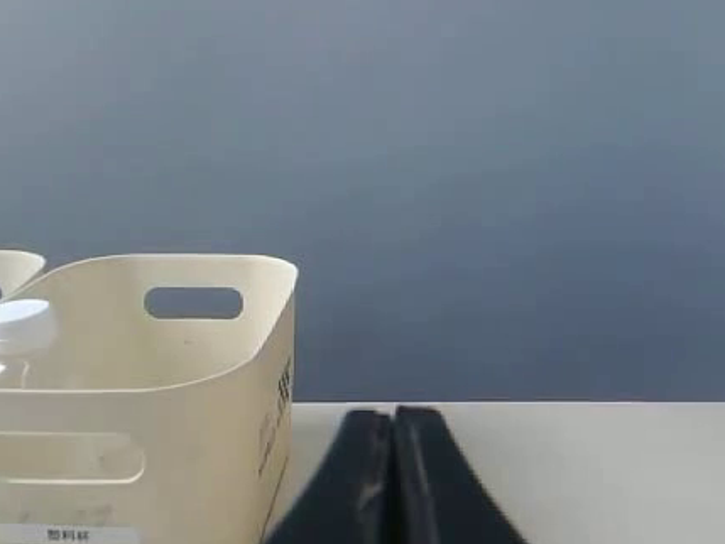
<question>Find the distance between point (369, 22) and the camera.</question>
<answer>86.6 cm</answer>
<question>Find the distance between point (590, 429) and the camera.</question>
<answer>66.5 cm</answer>
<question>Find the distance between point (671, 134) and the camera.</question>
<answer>89.3 cm</answer>
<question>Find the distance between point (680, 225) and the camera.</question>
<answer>92.5 cm</answer>
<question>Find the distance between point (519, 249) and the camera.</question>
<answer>93.9 cm</answer>
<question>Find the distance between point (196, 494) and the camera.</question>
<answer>44.0 cm</answer>
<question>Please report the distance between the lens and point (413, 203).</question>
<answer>92.6 cm</answer>
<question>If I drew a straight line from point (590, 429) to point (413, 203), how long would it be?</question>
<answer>35.4 cm</answer>
